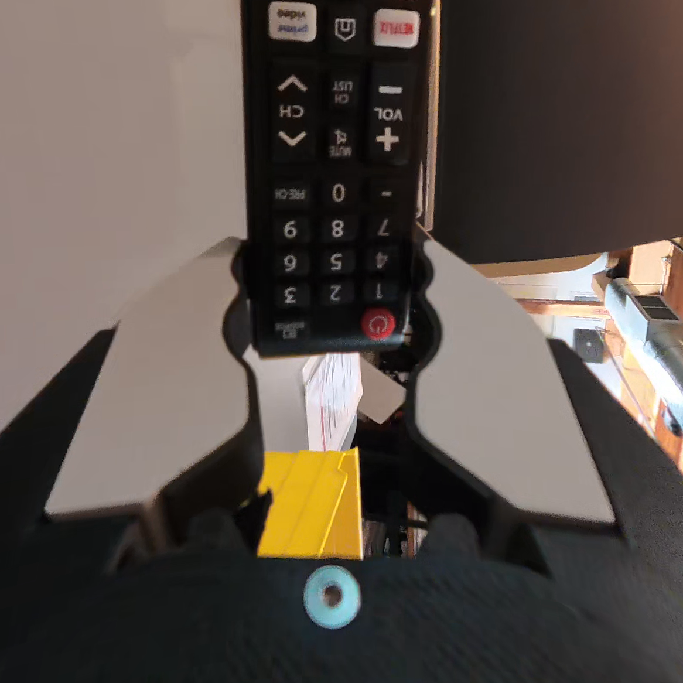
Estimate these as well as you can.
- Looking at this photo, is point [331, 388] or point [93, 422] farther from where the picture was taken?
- point [331, 388]
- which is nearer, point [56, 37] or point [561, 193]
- point [56, 37]
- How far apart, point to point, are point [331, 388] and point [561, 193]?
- 41.1 cm
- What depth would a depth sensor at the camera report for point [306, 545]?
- 33.7 cm
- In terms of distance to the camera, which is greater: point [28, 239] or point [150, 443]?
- point [28, 239]
